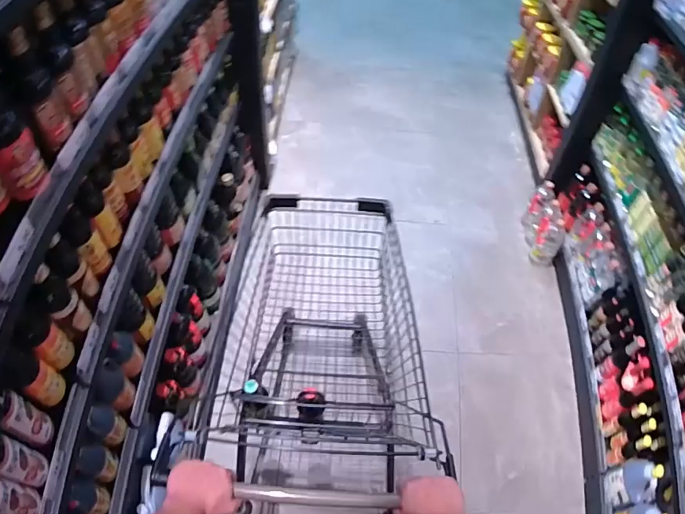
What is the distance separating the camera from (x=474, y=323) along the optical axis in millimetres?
1822

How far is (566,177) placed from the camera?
199.7cm

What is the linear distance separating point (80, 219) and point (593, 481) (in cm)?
176.0

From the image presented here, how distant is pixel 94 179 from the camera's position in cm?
83.6

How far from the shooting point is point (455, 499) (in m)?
0.614

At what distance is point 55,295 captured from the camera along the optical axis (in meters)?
0.703

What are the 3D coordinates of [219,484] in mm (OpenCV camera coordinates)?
(-173, 330, 623)

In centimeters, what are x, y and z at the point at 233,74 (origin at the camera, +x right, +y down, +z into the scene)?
(-39.0, -64.7, 160.3)

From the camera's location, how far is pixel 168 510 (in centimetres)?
53.6

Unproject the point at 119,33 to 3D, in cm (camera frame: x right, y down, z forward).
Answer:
(-42.1, -41.2, 76.4)

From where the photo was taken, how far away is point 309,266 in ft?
4.763

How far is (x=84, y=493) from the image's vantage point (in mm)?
781

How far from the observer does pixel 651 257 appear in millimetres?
1347
